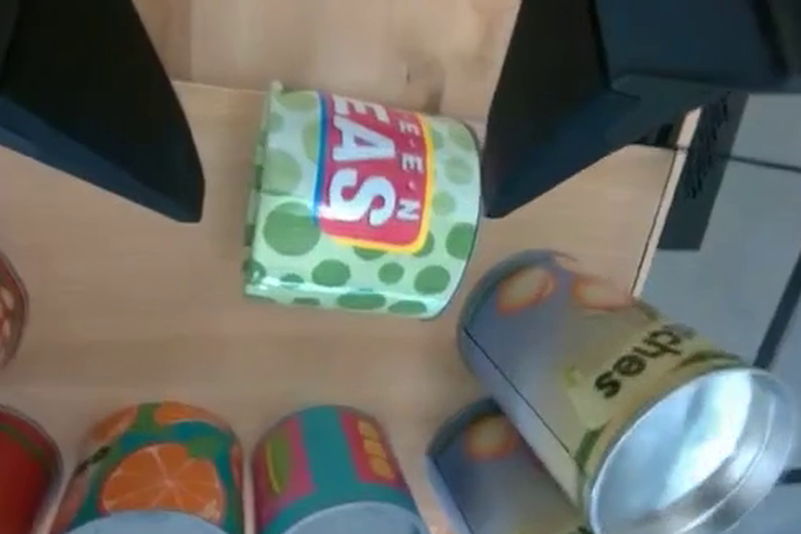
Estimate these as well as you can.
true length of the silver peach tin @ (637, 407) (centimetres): 11.4
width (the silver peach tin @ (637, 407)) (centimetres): 5.9
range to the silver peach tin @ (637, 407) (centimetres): 13.7
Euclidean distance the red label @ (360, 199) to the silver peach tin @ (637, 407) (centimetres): 9.0
